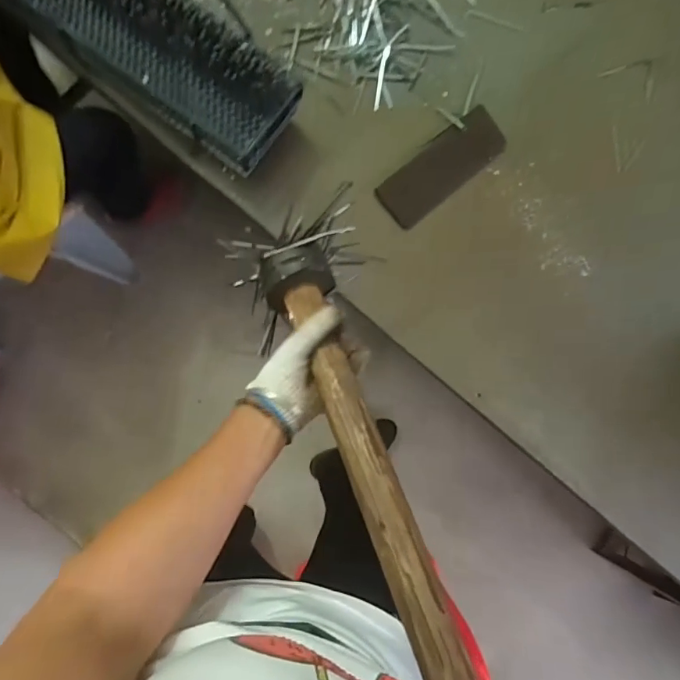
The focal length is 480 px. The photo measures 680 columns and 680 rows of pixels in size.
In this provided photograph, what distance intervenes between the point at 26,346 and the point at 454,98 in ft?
3.737

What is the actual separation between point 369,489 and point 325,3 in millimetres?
829

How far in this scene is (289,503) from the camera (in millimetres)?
1268

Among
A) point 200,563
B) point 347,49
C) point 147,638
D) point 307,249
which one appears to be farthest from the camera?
point 347,49

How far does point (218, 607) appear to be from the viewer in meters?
0.396

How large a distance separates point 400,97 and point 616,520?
0.863 metres

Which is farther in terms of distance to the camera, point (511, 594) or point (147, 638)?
point (511, 594)

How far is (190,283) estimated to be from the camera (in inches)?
48.61

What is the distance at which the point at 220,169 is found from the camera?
787mm

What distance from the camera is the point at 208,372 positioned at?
1.264 metres

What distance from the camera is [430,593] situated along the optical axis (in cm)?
37.8

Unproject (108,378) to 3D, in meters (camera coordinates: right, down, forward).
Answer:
(-0.613, 0.102, 1.274)

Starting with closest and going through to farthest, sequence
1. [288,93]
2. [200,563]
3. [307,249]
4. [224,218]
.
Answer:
1. [200,563]
2. [307,249]
3. [288,93]
4. [224,218]

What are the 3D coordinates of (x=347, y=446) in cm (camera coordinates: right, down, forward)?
(0.6, 9.7, 43.4)

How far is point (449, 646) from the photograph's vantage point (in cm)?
35.9

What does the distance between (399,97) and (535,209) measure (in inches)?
12.31

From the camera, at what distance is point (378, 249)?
83.1 centimetres

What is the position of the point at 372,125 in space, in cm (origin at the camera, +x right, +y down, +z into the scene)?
(5.5, -37.0, 83.5)

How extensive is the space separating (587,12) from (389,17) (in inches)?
14.74

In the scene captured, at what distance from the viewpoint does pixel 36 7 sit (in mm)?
699

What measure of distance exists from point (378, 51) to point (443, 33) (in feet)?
0.451

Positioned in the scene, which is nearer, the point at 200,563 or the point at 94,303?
the point at 200,563
